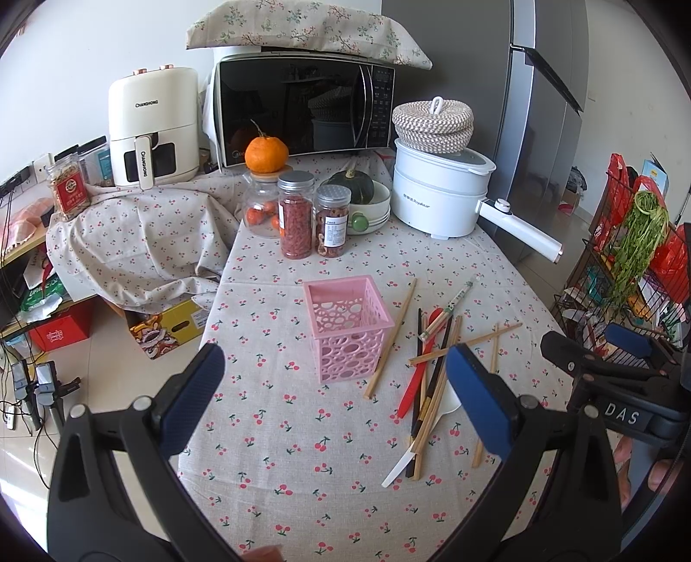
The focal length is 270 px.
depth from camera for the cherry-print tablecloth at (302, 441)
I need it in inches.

9.2 inches

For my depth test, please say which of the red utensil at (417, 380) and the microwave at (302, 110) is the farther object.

the microwave

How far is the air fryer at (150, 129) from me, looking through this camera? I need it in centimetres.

40.9 centimetres

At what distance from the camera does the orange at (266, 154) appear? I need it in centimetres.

43.1 centimetres

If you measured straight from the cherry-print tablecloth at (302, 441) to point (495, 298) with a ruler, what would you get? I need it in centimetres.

39.3 centimetres

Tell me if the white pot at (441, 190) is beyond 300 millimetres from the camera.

yes

